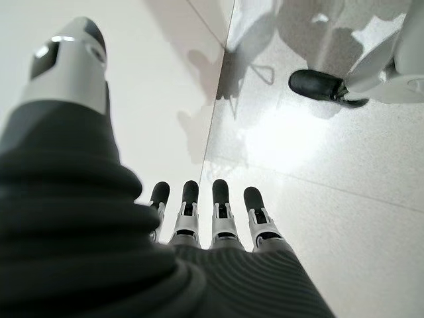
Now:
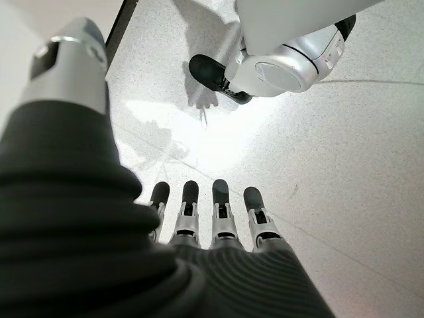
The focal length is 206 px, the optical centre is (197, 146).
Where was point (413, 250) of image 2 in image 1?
out of view
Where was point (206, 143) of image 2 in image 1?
[325, 154]
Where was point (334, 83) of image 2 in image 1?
out of view
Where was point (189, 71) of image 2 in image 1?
[287, 91]
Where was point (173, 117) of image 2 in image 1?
[282, 138]
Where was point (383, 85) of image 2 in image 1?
out of view
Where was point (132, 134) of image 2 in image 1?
[246, 164]
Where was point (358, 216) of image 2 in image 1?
out of view
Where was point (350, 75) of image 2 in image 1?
out of view
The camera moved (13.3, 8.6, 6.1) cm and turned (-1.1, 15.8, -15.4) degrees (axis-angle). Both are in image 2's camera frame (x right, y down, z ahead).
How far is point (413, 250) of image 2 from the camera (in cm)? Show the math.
Match in image 1: out of view, so can't triangulate
Depth ≈ 58.1 cm
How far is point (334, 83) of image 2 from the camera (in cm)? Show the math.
Match in image 1: out of view, so can't triangulate
Depth ≈ 53.3 cm
